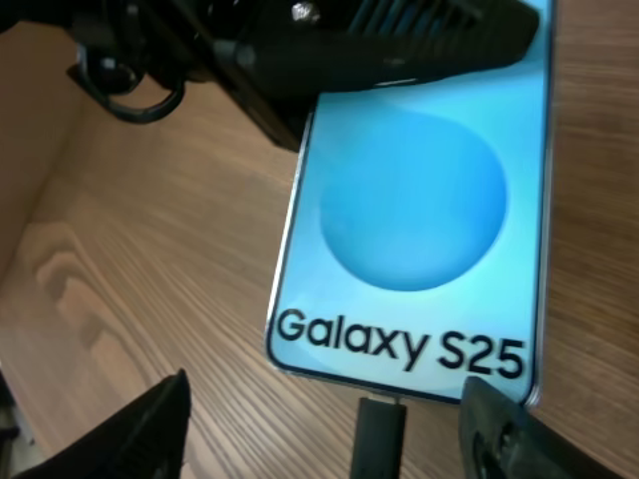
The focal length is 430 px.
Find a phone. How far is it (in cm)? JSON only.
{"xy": [408, 306], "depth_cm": 10.6}
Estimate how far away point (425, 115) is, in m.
0.121
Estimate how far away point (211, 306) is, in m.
0.409
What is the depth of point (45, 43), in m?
0.639
